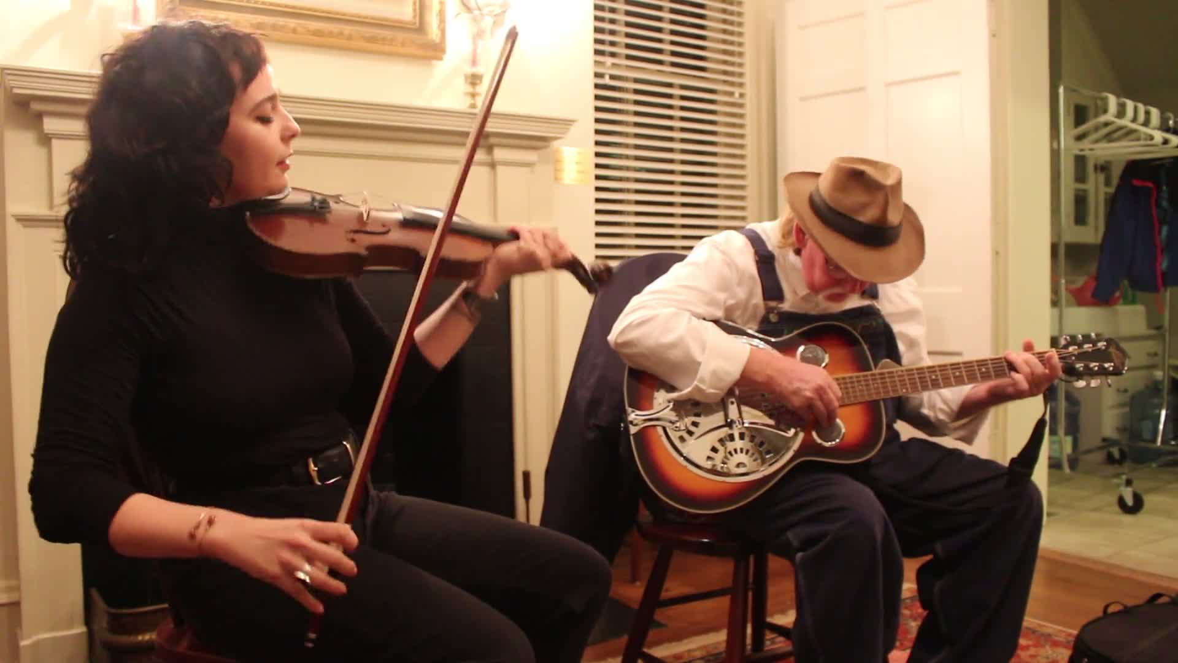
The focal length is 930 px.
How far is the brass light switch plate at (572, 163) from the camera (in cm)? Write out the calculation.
Opposite edges: (554, 167), (594, 167)
Physical size ~ 12.9 cm
Apparent size = 594 - 554 = 40 px
Distance = focal length * physical size / apparent size = 930 * 12.9 / 40 = 299.9 cm
